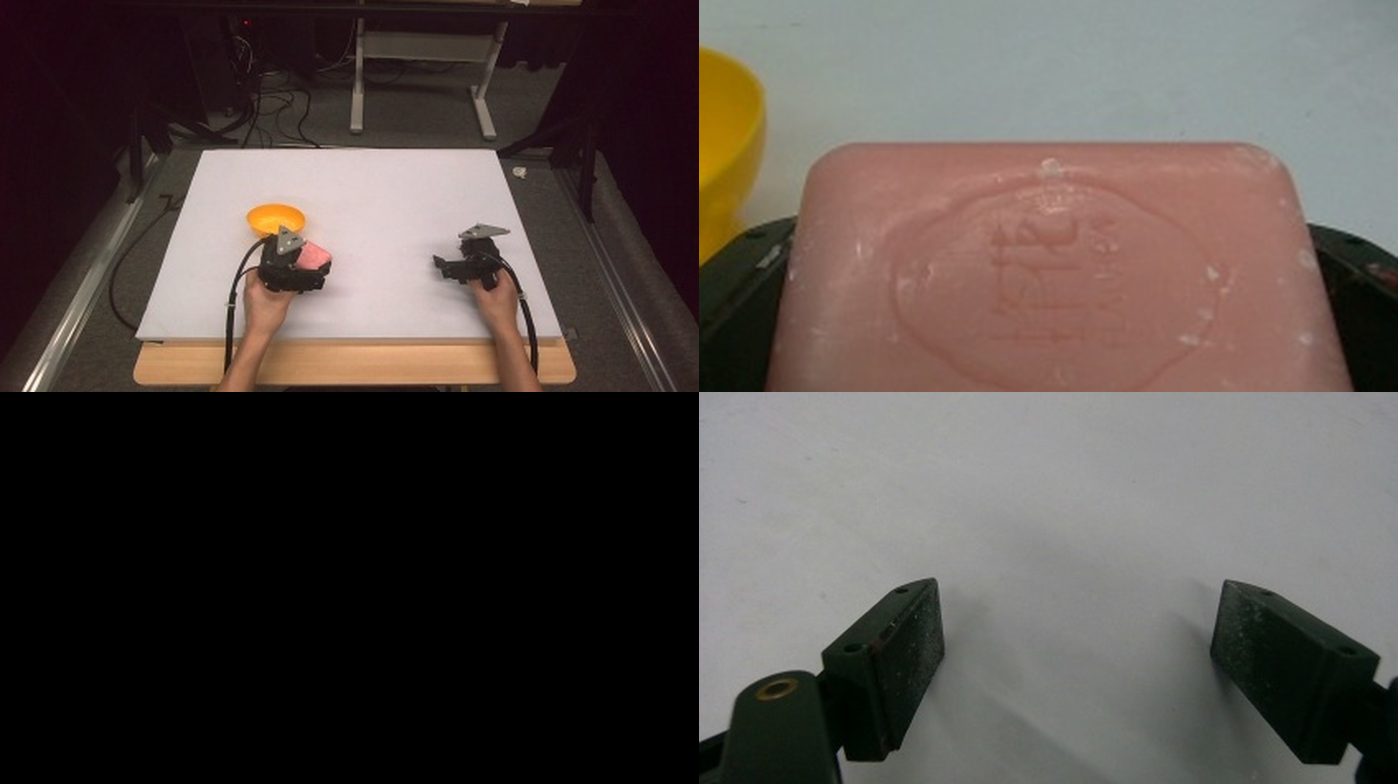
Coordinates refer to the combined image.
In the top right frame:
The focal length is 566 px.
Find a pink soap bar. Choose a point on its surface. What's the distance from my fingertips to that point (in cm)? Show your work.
Where the fingertips would meet: pixel (1035, 253), depth ≈ 11.4 cm
Pink soap bar: pixel (1061, 320), depth ≈ 7.1 cm
Ahead = object depth − fingertip depth = 7.1 − 11.4 = -4.3 cm
Right of the fingertips ≈ 0.0 cm
Down from the fingertips ≈ 0.6 cm
Straight-line distance = √(ahead² + right² + down²) = √((-4.3)² + 0.0² + 0.6²) = 4.3 cm
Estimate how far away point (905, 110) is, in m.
0.215
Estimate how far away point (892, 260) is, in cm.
7.5
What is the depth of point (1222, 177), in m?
0.080
